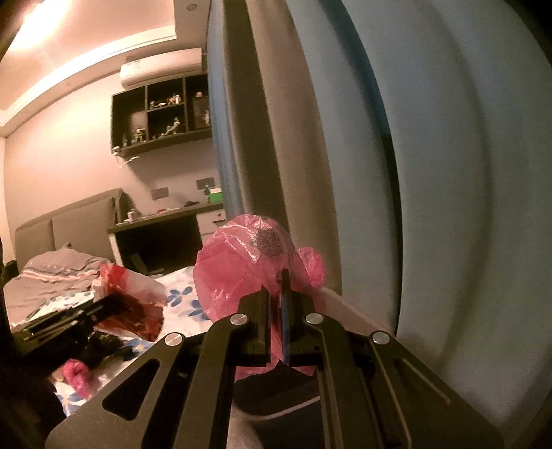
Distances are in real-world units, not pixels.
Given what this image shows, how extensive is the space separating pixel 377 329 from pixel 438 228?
183 millimetres

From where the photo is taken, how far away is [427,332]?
0.165 meters

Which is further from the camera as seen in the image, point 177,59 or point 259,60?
point 177,59

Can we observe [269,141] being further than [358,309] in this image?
Yes

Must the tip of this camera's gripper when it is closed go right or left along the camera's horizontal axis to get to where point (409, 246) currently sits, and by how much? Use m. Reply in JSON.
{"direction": "right", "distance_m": 0.134}

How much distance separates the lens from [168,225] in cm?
158.7

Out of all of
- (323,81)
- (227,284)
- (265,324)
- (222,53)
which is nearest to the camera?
(265,324)

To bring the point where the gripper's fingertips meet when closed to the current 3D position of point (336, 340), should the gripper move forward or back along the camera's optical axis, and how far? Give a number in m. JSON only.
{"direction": "back", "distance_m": 0.063}

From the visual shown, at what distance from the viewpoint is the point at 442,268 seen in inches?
5.77

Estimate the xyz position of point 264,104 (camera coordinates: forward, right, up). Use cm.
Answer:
(40.0, -2.4, 25.6)

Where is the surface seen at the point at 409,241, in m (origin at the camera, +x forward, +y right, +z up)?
(0.183, 0.134, -0.015)

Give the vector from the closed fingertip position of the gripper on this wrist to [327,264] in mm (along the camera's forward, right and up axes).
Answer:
(252, 95, -34)

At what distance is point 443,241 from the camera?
143mm

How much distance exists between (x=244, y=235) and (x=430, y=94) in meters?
0.180

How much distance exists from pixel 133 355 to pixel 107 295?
0.854ft

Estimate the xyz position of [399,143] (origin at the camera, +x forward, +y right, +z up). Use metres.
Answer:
(0.164, 0.116, 0.077)

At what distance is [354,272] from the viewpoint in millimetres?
301

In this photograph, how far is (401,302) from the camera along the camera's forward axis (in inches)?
8.32

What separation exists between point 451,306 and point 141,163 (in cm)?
223.7

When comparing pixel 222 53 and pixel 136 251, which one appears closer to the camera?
pixel 222 53

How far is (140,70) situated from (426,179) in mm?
2399

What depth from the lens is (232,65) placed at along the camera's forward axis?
0.382 meters

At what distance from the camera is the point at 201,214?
143.6cm

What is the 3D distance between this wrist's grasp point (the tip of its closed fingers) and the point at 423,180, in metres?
0.151

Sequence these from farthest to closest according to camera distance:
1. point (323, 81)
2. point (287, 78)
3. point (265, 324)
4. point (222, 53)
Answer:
point (222, 53)
point (287, 78)
point (323, 81)
point (265, 324)

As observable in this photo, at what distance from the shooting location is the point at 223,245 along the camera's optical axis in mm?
119

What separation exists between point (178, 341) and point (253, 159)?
409 mm
